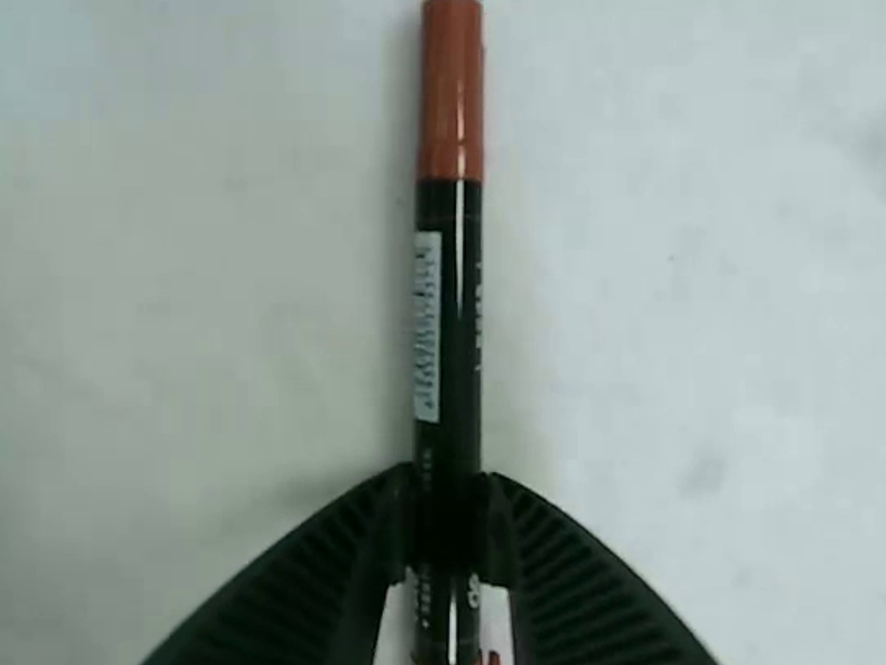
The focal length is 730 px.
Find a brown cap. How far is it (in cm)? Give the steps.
Position in the image: (451, 17)
Edges: (422, 87), (483, 87)
Size in pixels = 483 - 422 = 61 px
Physical size: about 1.1 cm
Depth = focal length * physical size / size in pixels = 730 * 1.1 / 61 = 13.2 cm
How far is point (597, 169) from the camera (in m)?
0.138
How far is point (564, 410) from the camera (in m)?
0.145
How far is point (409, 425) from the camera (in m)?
0.144
